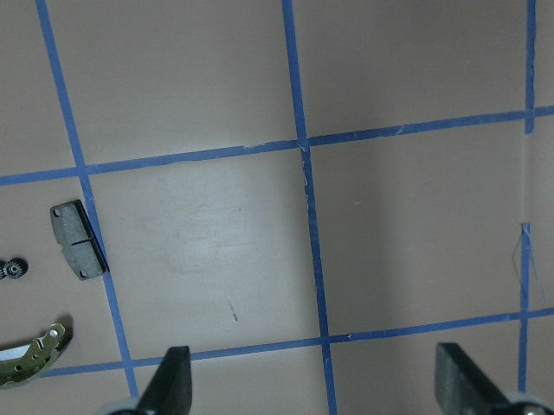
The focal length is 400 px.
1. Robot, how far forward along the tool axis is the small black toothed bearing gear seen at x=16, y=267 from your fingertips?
The small black toothed bearing gear seen at x=16, y=267 is 11.1 in ahead.
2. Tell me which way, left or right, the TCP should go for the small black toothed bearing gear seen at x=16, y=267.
From what I can see, left.
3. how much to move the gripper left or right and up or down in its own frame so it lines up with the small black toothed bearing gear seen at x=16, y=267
To line the gripper up with the small black toothed bearing gear seen at x=16, y=267 in its own frame, it should move 12.2 in left and 1.6 in down.
